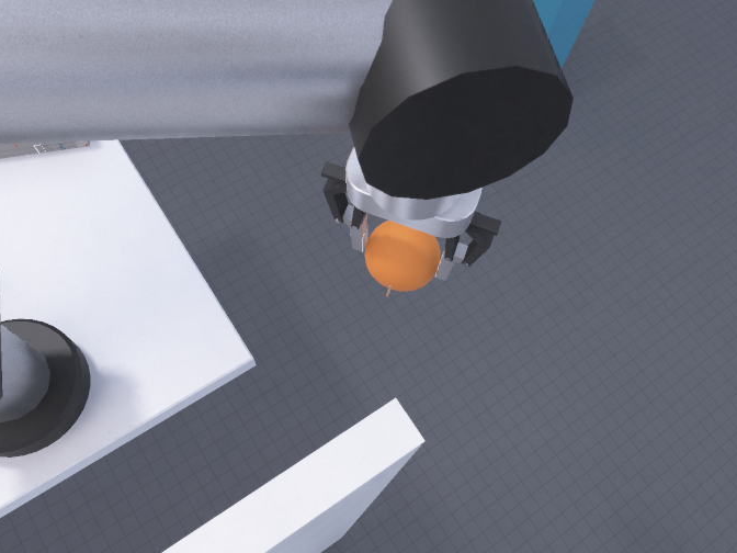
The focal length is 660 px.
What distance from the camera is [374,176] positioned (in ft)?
1.012

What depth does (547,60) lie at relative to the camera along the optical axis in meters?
0.269

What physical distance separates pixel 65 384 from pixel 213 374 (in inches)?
5.44

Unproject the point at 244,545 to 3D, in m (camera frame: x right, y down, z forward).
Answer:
(-0.044, 0.095, 0.237)

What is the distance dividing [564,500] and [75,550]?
0.993 metres

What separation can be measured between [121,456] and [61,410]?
813 mm

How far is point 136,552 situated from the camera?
1.320 metres

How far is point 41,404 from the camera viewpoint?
25.35 inches

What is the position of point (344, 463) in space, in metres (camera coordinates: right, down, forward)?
(-0.009, 0.070, 0.250)

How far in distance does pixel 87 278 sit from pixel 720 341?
1.437 metres

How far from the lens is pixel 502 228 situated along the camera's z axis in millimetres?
1654

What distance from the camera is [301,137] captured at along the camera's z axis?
5.644ft

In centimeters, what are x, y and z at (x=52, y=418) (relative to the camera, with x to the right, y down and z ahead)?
(-29.7, 13.4, 63.9)

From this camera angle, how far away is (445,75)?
0.255 metres

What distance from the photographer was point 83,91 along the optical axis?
0.836ft

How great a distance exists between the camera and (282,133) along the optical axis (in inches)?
11.81

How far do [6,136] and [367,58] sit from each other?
147 mm
